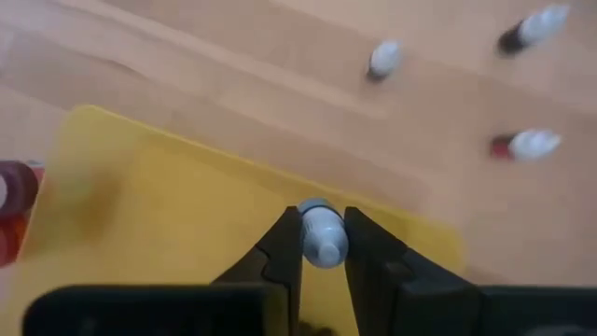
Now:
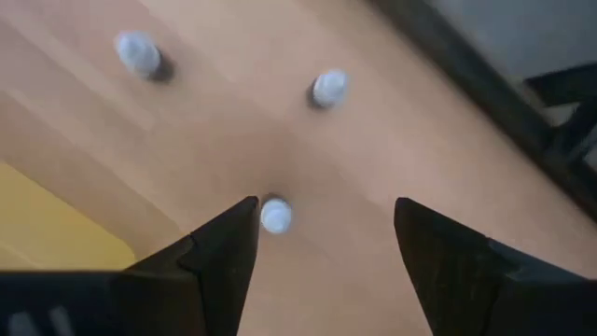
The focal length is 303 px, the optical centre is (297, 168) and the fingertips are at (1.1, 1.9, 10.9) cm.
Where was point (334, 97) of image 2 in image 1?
[544, 33]
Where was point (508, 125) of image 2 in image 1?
out of view
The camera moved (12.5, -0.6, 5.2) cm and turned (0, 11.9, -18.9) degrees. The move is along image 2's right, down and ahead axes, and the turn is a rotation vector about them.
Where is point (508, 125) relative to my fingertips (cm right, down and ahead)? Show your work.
Match in image 1: out of view, so can't triangulate
Estimated depth: about 20.9 cm
Right of the camera: about 14.8 cm
Down from the camera: about -3.0 cm
From the fingertips = (right, down, depth) - fingertips = (14.8, -3.0, 20.9) - (1.1, 1.9, 10.9) = (13.7, -4.9, 10.0) cm
Between the fingers? no
